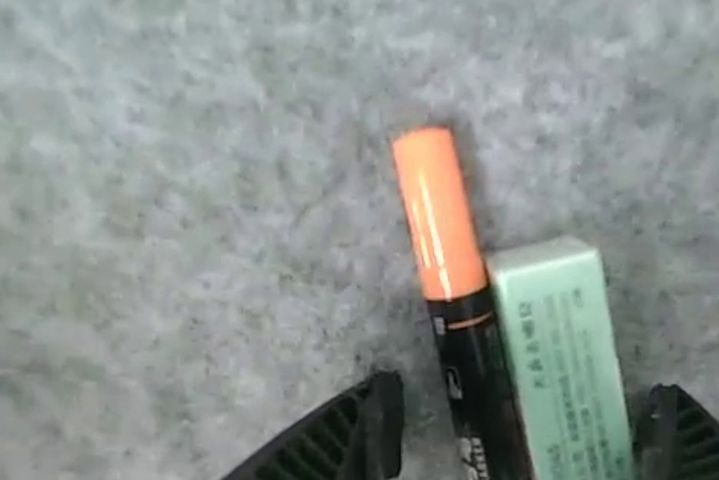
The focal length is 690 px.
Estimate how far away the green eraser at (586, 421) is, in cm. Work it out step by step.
Actual span: about 1.7 cm
Endpoints: (526, 434), (626, 414)
Span in the image = sqrt((626 - 526)^2 + (434 - 414)^2) = 102 px
Depth = focal length * actual span / span in the image = 690 * 1.7 / 102 = 11.5 cm
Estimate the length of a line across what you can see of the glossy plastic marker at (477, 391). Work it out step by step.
Actual span: about 1.1 cm
Endpoints: (448, 398), (509, 384)
Span in the image = sqrt((509 - 448)^2 + (398 - 384)^2) = 63 px
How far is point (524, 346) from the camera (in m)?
0.11
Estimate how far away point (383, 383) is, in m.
0.11
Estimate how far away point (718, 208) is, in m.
0.12
